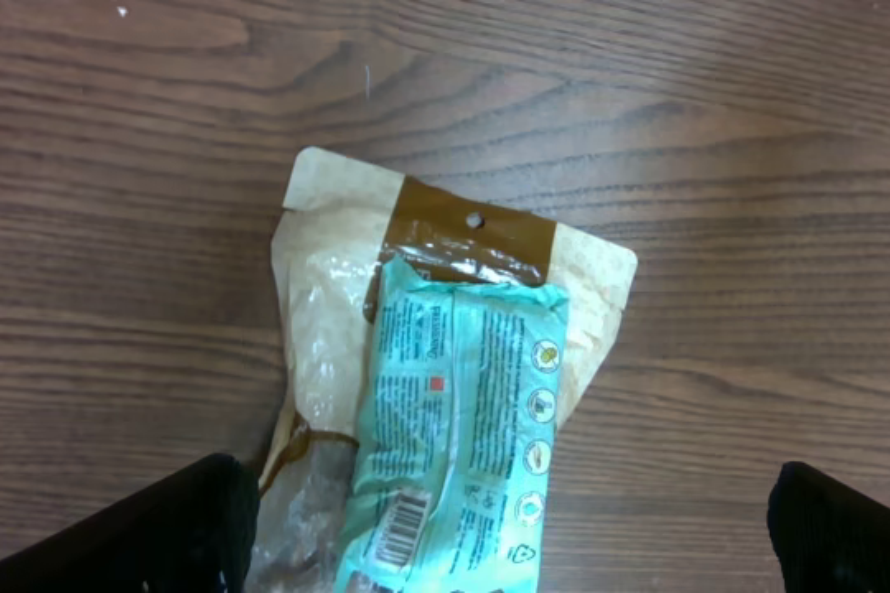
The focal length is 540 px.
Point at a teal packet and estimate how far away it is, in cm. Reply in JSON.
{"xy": [447, 501], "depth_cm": 20.0}
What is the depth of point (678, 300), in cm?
25.7
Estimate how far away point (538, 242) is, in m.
0.232
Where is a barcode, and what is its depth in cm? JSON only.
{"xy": [402, 519], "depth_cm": 19.6}
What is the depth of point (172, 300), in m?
0.219
